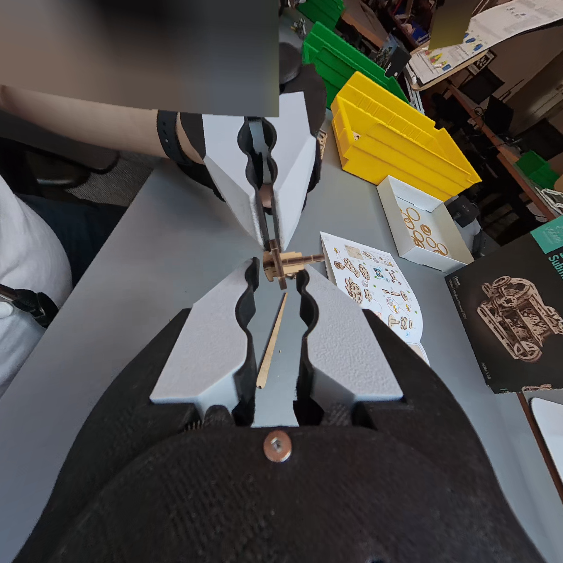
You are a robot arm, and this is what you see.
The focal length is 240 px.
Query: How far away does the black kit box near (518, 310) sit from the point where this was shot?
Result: approx. 0.329 m
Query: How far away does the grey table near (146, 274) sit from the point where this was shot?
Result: approx. 0.215 m
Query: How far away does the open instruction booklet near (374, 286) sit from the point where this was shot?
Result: approx. 0.318 m
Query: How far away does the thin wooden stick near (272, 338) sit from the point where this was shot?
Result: approx. 0.233 m
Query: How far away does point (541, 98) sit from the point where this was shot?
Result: approx. 4.752 m
